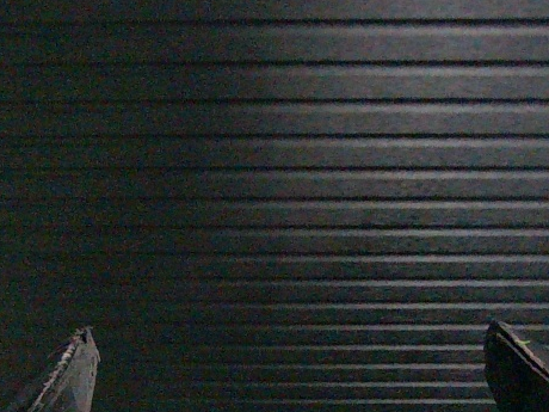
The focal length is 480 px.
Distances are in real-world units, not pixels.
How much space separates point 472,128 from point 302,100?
106 mm

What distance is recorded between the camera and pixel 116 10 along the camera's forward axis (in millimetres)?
258

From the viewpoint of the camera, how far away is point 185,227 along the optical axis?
32.2cm

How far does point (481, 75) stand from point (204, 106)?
0.528 ft

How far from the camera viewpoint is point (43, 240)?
32.1cm

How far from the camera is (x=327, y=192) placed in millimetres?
317

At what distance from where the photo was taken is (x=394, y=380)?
0.395 meters

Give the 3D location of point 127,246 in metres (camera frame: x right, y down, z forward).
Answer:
(-0.102, 0.028, 0.326)

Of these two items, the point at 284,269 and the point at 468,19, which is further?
the point at 284,269

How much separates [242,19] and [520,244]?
0.240 metres

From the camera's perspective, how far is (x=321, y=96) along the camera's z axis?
288 mm

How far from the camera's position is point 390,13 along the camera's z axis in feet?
0.884

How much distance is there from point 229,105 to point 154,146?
0.174 feet

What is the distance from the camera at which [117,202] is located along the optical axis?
31.1cm

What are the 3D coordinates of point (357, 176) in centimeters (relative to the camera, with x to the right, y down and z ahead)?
(5.3, -1.9, 31.3)

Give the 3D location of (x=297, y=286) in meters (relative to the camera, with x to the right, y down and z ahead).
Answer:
(0.017, 0.059, 0.352)

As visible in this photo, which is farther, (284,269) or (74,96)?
(284,269)

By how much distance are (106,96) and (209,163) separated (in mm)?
72

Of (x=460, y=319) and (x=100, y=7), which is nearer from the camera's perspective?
(x=100, y=7)

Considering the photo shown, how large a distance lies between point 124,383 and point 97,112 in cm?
22.5

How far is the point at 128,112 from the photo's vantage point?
0.284 meters
